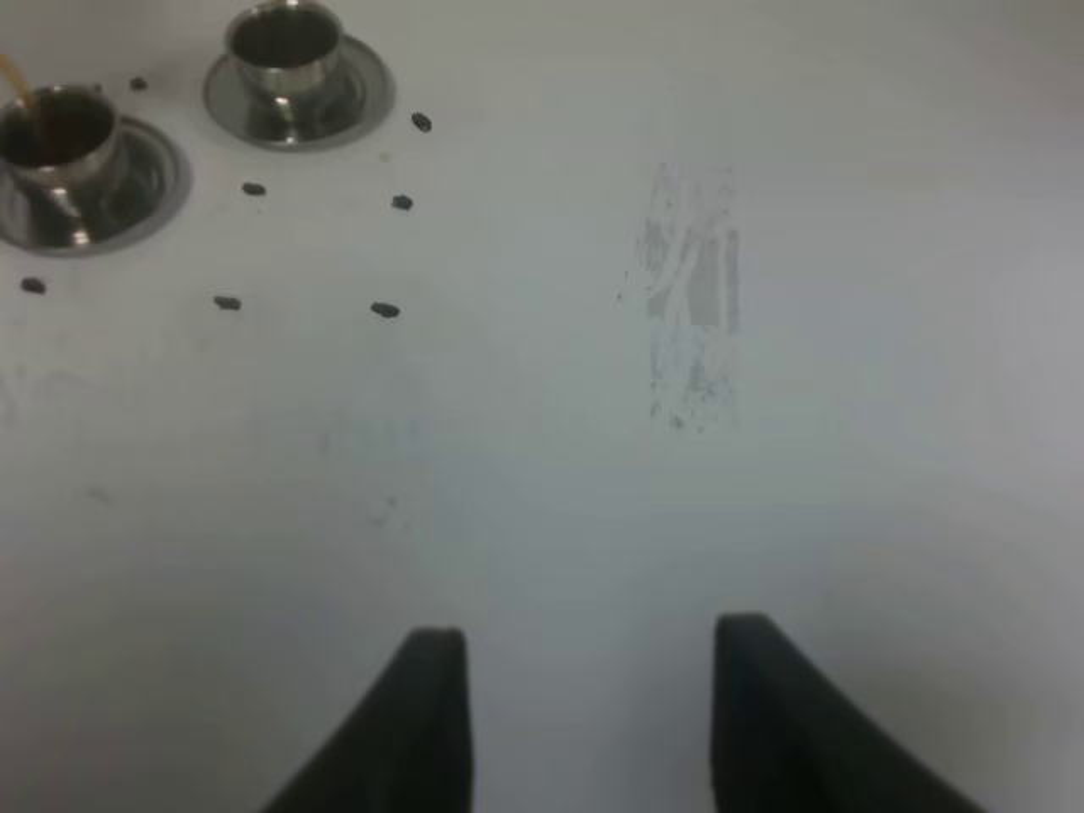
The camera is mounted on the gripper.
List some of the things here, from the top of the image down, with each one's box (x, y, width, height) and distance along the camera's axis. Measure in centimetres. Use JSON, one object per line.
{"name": "metal cup", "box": [225, 0, 119, 124], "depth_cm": 53.3}
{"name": "metal saucer", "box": [205, 36, 190, 115], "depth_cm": 54.1}
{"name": "metal cup", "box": [0, 86, 129, 158], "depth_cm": 48.2}
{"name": "metal saucer", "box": [0, 117, 191, 139], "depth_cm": 49.9}

